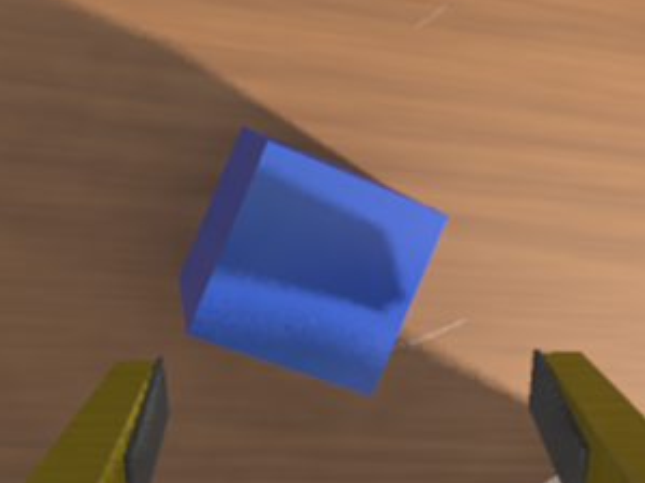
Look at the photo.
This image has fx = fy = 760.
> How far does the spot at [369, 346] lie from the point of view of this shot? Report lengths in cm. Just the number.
15
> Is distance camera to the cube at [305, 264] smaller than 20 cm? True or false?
True
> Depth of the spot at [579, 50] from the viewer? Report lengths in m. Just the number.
0.18
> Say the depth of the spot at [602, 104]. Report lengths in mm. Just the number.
189
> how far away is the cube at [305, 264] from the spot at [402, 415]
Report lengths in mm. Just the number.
71
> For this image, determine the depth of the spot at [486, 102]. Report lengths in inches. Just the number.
7
